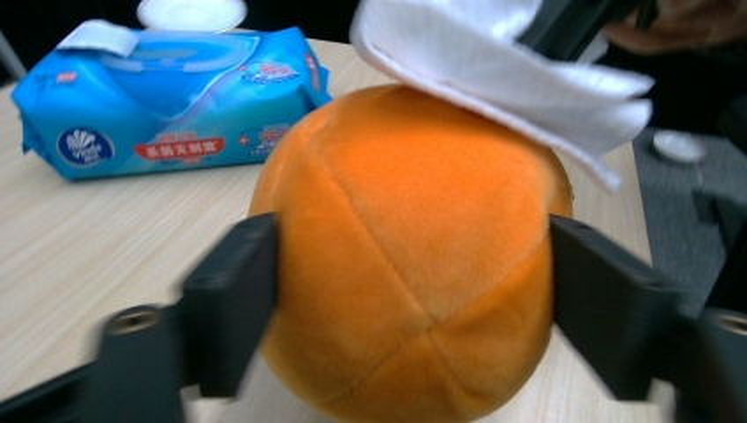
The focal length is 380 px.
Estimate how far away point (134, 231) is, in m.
0.248
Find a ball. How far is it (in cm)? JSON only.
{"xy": [414, 265], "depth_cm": 7.9}
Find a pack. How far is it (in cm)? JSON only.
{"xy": [166, 97], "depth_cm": 25.5}
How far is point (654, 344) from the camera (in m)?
0.064
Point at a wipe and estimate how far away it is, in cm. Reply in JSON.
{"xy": [511, 74], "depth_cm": 9.1}
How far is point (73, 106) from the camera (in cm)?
24.8
